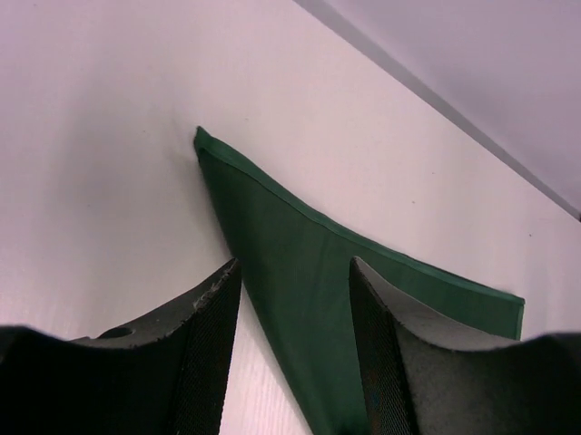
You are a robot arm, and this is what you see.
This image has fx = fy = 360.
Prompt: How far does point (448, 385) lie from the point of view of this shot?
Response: 5.3 cm

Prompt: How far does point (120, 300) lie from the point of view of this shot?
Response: 17.4 cm

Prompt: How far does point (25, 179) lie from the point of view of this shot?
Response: 15.3 cm

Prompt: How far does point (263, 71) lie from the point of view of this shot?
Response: 23.5 cm

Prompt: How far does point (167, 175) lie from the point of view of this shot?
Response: 19.2 cm

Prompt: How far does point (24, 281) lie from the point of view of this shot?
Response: 15.1 cm

